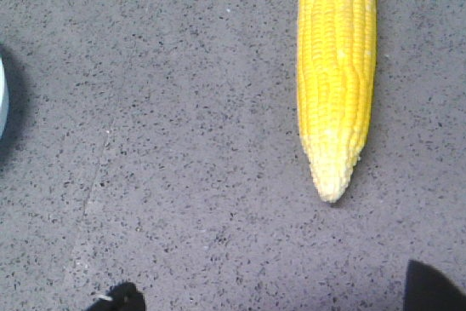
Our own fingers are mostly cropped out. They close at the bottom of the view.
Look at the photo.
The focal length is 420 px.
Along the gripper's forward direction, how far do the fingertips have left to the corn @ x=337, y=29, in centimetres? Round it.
17 centimetres in the pointing direction.
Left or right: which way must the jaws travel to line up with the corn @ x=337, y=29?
I'd say right.
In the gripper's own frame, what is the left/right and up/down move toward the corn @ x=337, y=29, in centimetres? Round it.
Move 4 centimetres right and 7 centimetres up.
